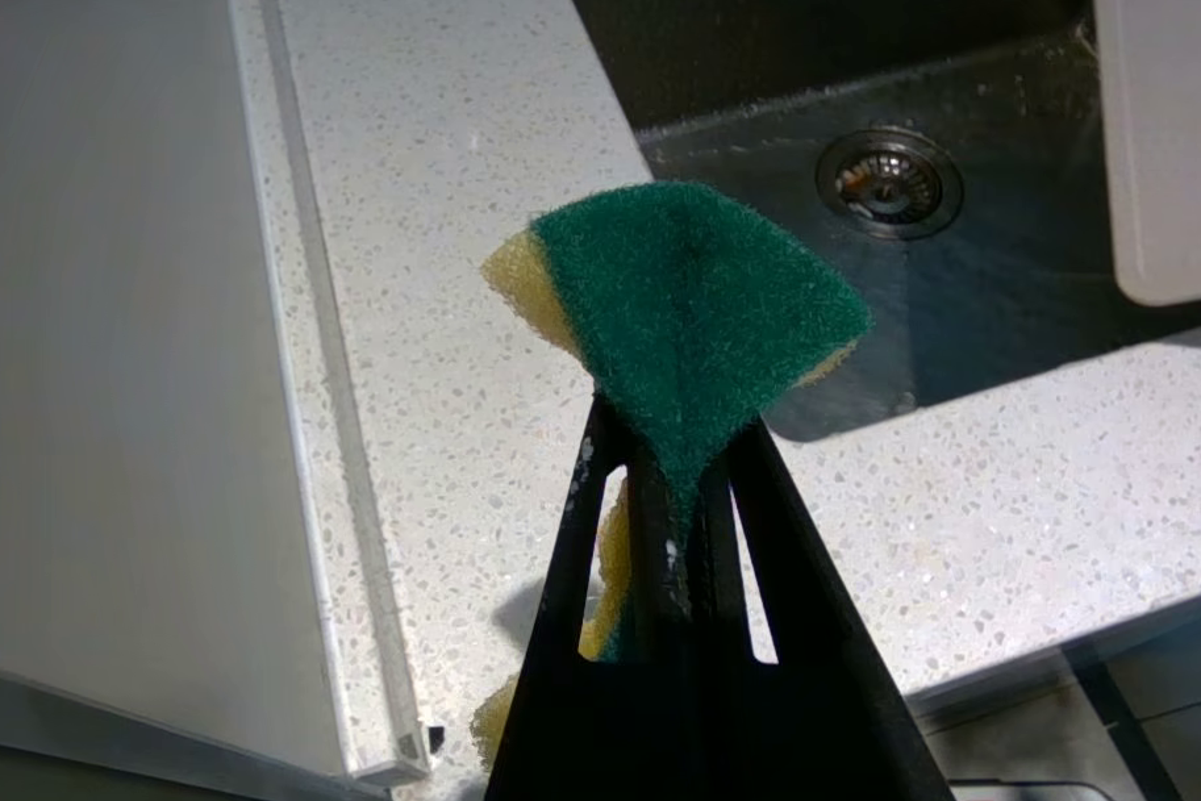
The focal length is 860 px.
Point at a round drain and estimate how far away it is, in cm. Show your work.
Position in the image: (888, 182)
Edges: (832, 142), (950, 221)
Size in pixels = √((950 − 832)² + (221 − 142)²) = 142 px
Physical size ≈ 11.8 cm
Distance = focal length × physical size ÷ size in pixels = 860 × 11.8 ÷ 142 = 71.5 cm
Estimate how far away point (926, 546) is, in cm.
30.7
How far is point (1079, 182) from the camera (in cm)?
68.5
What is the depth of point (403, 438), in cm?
34.0
